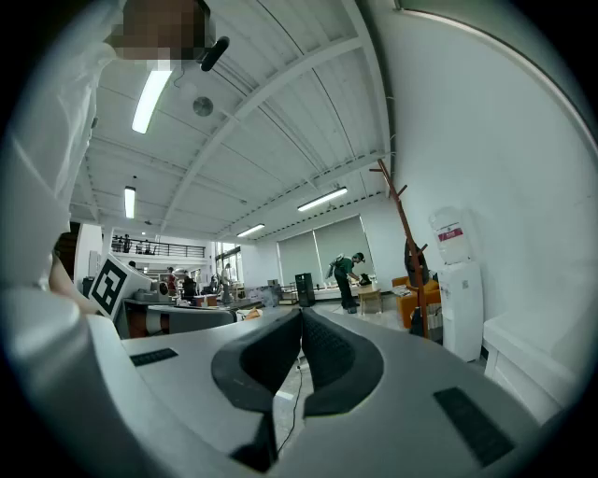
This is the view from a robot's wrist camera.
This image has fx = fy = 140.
Question: the spot at pixel x=321, y=154 or the spot at pixel x=179, y=251 nearer to camera
Answer: the spot at pixel x=321, y=154

Question: How far does the spot at pixel x=373, y=146 lie from the point of view of this shot (centimetres)? A rough figure will do.
Answer: 210 centimeters

Question: What's the range from the camera to the spot at pixel x=396, y=309 (centimetres)? A rough figure will do.
Answer: 237 centimeters

Question: How far off is the spot at pixel x=315, y=289 from whoever took this picture (centimetres)? A rough figure will do.
Answer: 465 centimeters

Question: Judging by depth only, is the spot at pixel x=385, y=223 nearer to the viewer than the spot at pixel x=257, y=220? Yes or no?
Answer: yes

Question: What's the 3D distance the spot at pixel x=373, y=146 to the spot at pixel x=257, y=220 (centimetres)? A rough figure will do.
Answer: 364 centimeters

